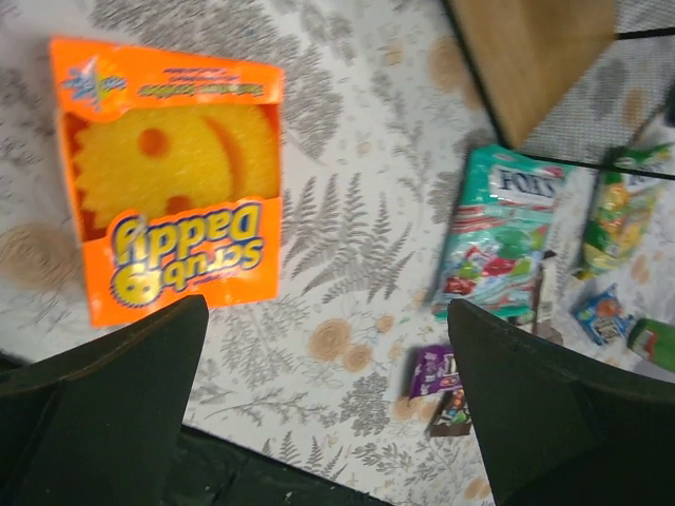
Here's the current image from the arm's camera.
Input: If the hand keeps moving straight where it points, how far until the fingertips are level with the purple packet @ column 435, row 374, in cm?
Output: 9.3 centimeters.
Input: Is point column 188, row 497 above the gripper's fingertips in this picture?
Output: No.
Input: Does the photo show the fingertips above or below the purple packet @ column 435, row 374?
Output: Above.
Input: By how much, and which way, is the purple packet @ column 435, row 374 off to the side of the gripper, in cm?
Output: 10.7 centimeters to the right.
